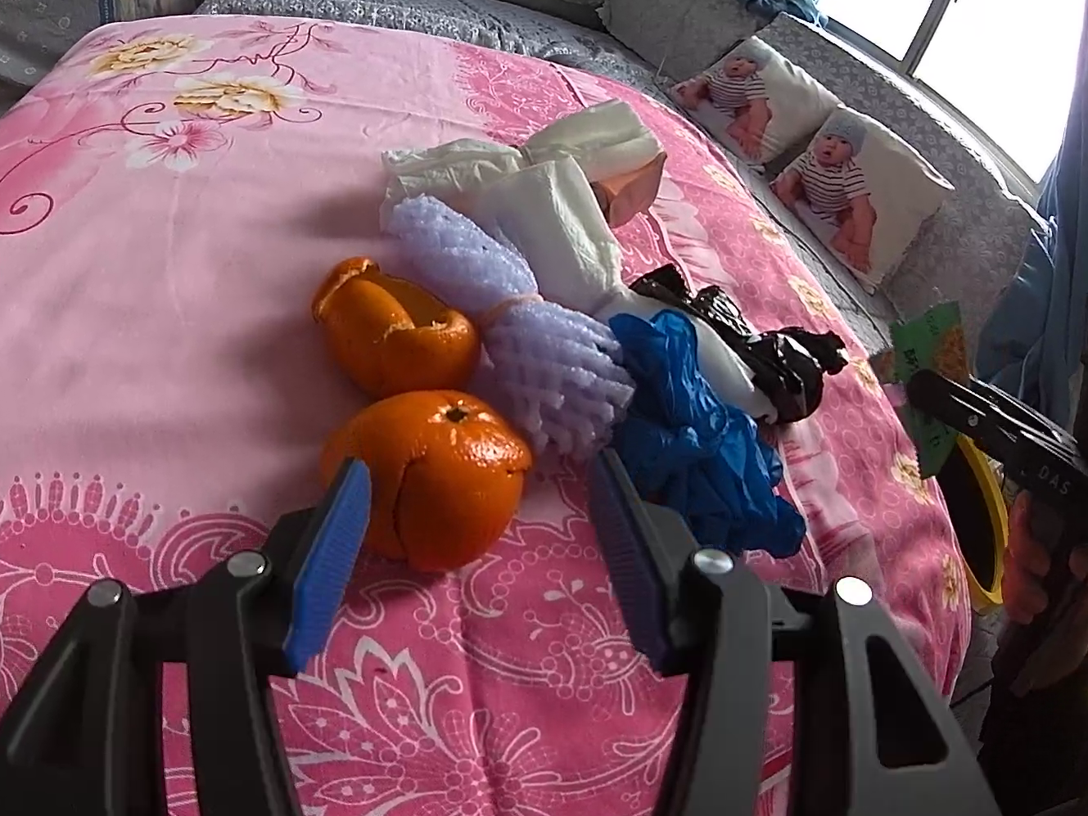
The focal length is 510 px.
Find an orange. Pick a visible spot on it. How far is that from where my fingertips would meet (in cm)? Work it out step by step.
Where the fingertips would meet: at (477, 472), depth: about 13.1 cm
Orange: at (447, 466), depth: about 13.1 cm
Forward = object depth - fingertip depth = 13.1 - 13.1 = 0.0 cm
Right of the fingertips: about -0.8 cm
Down from the fingertips: about -0.1 cm
Straight-line distance = sqrt(forward^2 + right^2 + down^2) = sqrt(0.0^2 + (-0.8)^2 + (-0.1)^2) = 0.8 cm
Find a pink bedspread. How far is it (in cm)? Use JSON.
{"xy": [83, 377], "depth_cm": 14.2}
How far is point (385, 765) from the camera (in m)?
0.10
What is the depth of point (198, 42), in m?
0.35
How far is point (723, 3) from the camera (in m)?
1.39
